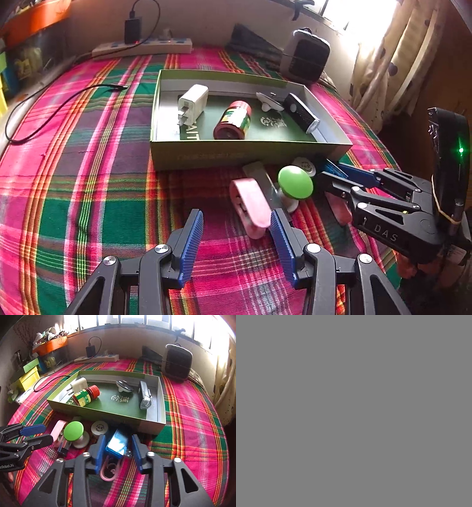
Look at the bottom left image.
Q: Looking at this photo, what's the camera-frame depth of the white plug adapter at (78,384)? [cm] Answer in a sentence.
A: The white plug adapter at (78,384) is at a depth of 20.1 cm.
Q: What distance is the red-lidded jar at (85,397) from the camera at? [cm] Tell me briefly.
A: The depth of the red-lidded jar at (85,397) is 17.1 cm.
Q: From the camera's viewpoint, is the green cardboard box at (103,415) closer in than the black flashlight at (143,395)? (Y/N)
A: Y.
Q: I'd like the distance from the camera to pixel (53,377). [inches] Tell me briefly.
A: Measured from the camera, pixel (53,377) is 13.4 in away.
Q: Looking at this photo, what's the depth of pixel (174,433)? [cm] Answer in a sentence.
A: In this image, the depth of pixel (174,433) is roughly 13.9 cm.
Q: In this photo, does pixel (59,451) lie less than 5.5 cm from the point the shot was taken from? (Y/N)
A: N.
